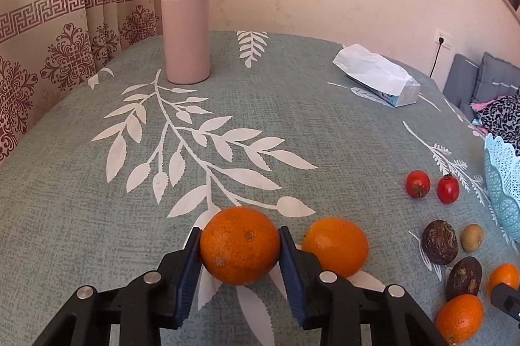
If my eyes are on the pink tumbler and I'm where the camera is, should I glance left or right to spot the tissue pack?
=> right
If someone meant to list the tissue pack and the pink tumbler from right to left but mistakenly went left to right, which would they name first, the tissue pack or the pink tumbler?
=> the pink tumbler
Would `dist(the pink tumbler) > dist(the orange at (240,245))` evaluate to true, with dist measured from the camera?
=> yes
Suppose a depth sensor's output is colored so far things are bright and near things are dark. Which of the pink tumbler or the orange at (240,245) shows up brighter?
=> the pink tumbler
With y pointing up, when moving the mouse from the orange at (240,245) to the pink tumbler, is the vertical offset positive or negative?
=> positive
